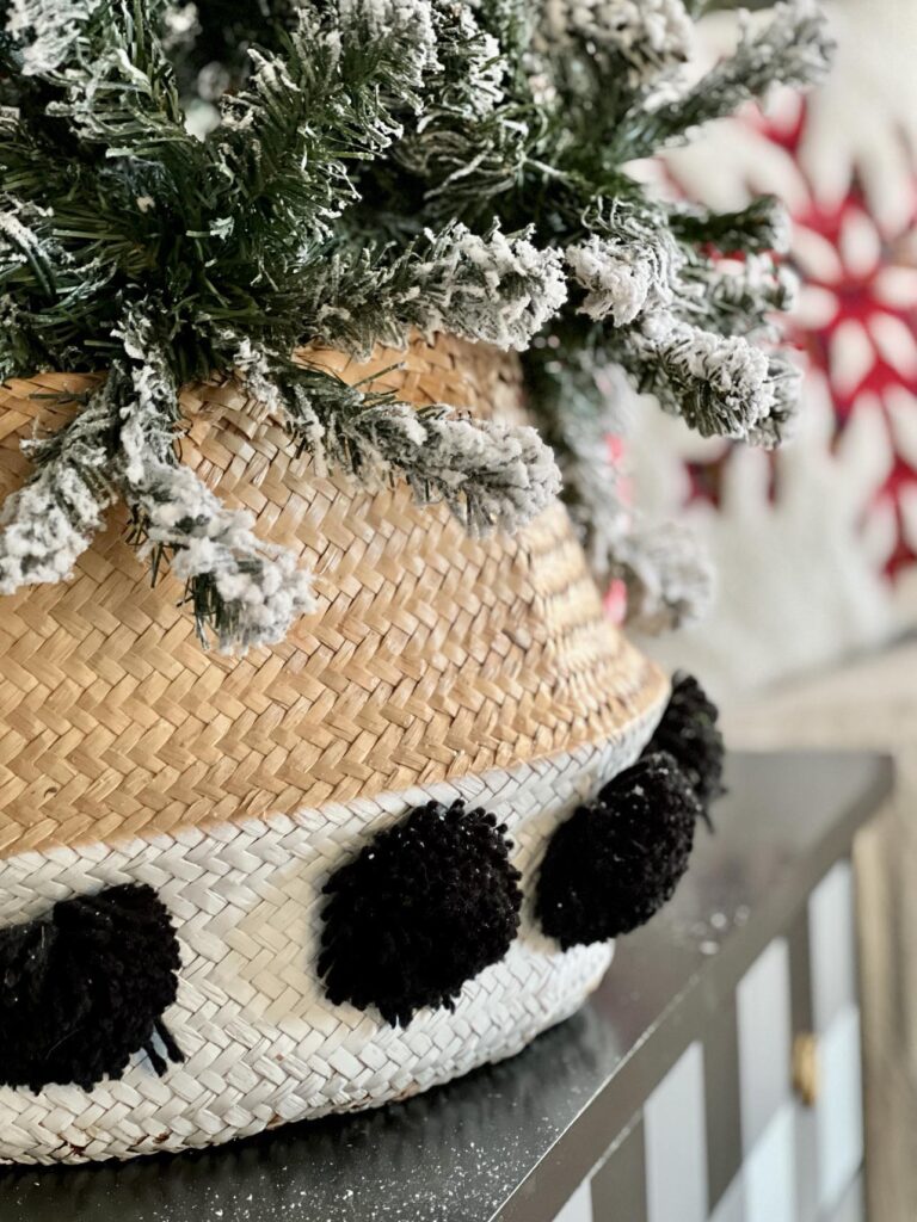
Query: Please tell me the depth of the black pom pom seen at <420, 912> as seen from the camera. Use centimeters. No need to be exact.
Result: about 59 centimeters
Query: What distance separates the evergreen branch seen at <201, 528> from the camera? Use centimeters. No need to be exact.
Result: about 54 centimeters
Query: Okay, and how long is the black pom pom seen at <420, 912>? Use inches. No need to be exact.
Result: about 3 inches
